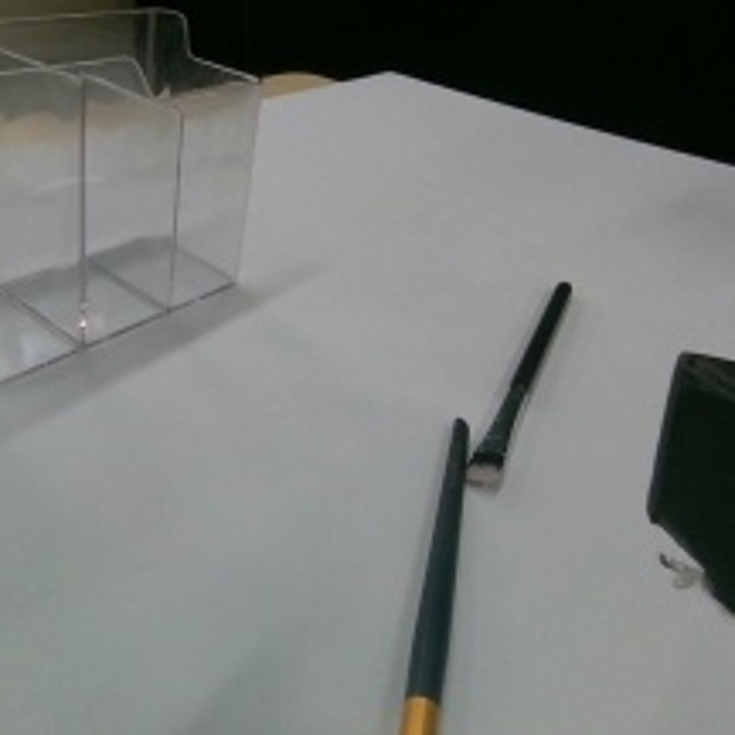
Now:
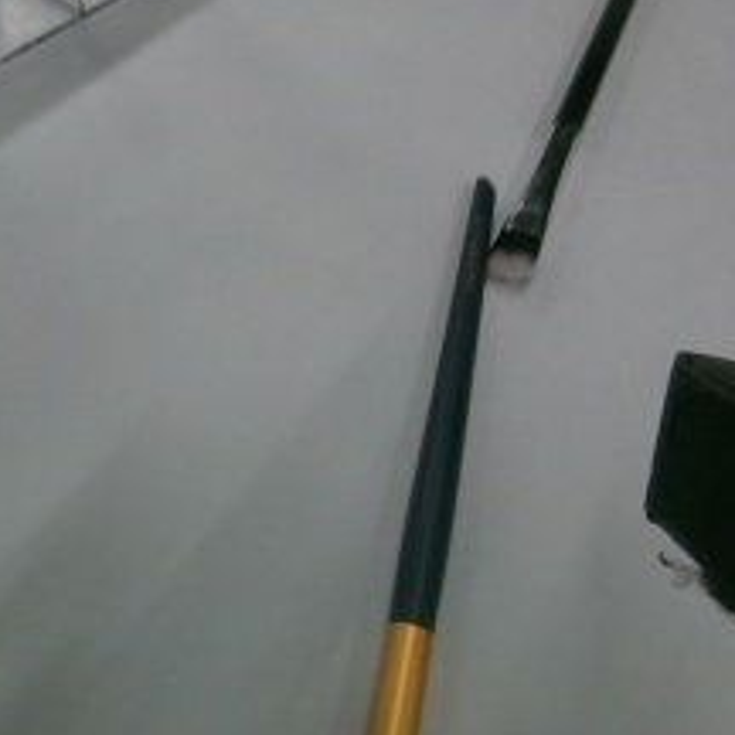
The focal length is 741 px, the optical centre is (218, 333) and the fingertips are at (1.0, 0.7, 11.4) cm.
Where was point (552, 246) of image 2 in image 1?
[514, 465]
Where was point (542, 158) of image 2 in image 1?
[501, 406]
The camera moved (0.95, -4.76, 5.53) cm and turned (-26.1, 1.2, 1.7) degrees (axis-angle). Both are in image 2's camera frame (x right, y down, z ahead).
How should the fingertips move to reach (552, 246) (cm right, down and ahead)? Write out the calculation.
Match in image 1: (514, 465)
Lens distortion: small
Corrected for the turn = (514, 465) rotated by (26.1, -1.2, -1.7) degrees = (502, 112)
Shift in y = 112 - 246 = -134 px
Pixels from centre = 112 - 333 = -221 px
Depth = (focal length * move down - pixels from centre * move ahead) / shift = (741 * (-4.76) - (-221) * 5.53) / (-134) = (-3527.16 - (-1222.13)) / (-134) = -2305.03 / (-134) = 17.2 cm
Right of the camera = (x - centre x) * depth / focal length = (552 - 218) * 17.2 / 741 = 7.8 cm
Down from the camera = (y - centre y) * depth / focal length = (246 - 333) * 17.2 / 741 = -2.0 cm
From the fingertips = (right, down, depth) - fingertips = (7.8, -2.0, 17.2) - (1.0, 0.7, 11.4) = (6.8, -2.7, 5.8) cm
If I closed now, would that point be between the fingertips? no
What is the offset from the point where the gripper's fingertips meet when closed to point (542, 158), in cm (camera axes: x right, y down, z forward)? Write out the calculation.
Match in image 1: (501, 406)
Lens distortion: small
Corrected for the turn = (501, 406) rotated by (26.1, -1.2, -1.7) degrees = (498, 48)
Shift in y = 48 - 158 = -110 px
Pixels from centre = 48 - 333 = -285 px
Depth = (focal length * move down - pixels from centre * move ahead) / shift = (741 * (-4.76) - (-285) * 5.53) / (-110) = (-3527.16 - (-1576.05)) / (-110) = -1951.11 / (-110) = 17.7 cm
Right of the camera = (x - centre x) * depth / focal length = (542 - 218) * 17.7 / 741 = 7.7 cm
Down from the camera = (y - centre y) * depth / focal length = (158 - 333) * 17.7 / 741 = -4.2 cm
From the fingertips = (right, down, depth) - fingertips = (7.7, -4.2, 17.7) - (1.0, 0.7, 11.4) = (6.7, -4.9, 6.3) cm
If I closed now, would that point be between the fingertips? no
